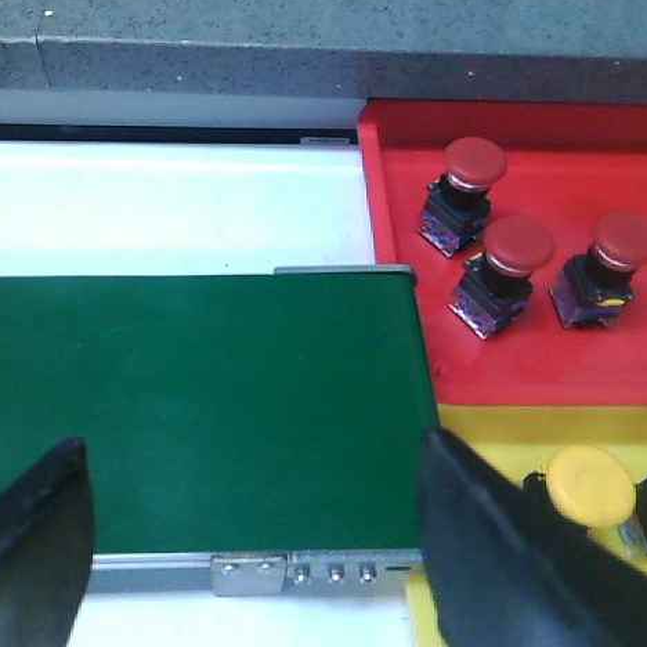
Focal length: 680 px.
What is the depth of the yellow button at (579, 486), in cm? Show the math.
Actual span ~ 3.6 cm
Edges: (548, 486), (633, 486)
Span in pixels = 633 - 548 = 85 px
Depth = focal length * actual span / span in pixels = 680 * 3.6 / 85 = 28.8 cm
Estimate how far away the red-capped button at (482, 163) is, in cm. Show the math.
Actual span ~ 3.5 cm
Edges: (445, 163), (506, 163)
Span in pixels = 506 - 445 = 61 px
Depth = focal length * actual span / span in pixels = 680 * 3.5 / 61 = 39.0 cm
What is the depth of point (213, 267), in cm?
45.9
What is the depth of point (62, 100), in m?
0.497
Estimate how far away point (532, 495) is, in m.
0.337
